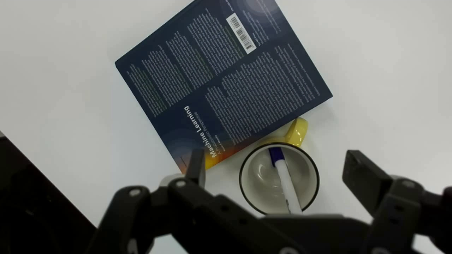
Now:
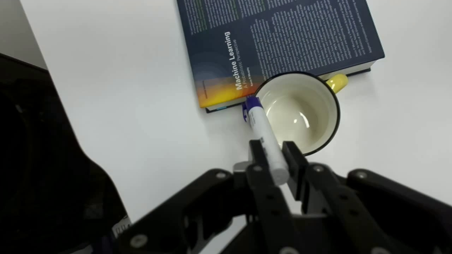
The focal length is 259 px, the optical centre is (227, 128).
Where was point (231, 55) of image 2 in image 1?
[197, 127]
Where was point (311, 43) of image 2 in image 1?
[264, 99]
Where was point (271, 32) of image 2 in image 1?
[226, 97]
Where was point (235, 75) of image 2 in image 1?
[207, 145]
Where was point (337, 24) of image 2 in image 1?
[282, 75]
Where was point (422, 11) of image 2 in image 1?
[359, 29]
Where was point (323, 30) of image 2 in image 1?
[272, 84]
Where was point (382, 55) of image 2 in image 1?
[331, 95]
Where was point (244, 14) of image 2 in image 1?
[195, 86]
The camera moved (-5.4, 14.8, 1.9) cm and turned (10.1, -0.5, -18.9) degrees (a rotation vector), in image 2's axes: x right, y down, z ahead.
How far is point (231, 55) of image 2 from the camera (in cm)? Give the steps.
Match in image 1: (197, 127)
Lens distortion: small
With the camera's turn undone = (197, 127) rotated by (-10.1, 0.5, 18.9) degrees = (193, 163)
Shift in y = 163 - 55 = 108 px
Pixels from centre = 163 - 128 = 35 px
Depth = (focal length * move down - pixels from centre * move ahead) / shift = (259 * 14.8 - 35 * 1.9) / 108 = (3833.2 - 66.5) / 108 = 3766.7 / 108 = 34.9 cm
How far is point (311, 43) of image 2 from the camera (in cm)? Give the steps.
Match in image 1: (264, 99)
Lens distortion: small
With the camera's turn undone = (264, 99) rotated by (-10.1, 0.5, 18.9) degrees = (266, 158)
Shift in y = 158 - 43 = 115 px
Pixels from centre = 158 - 128 = 30 px
Depth = (focal length * move down - pixels from centre * move ahead) / shift = (259 * 14.8 - 30 * 1.9) / 115 = (3833.2 - 57) / 115 = 3776.2 / 115 = 32.8 cm
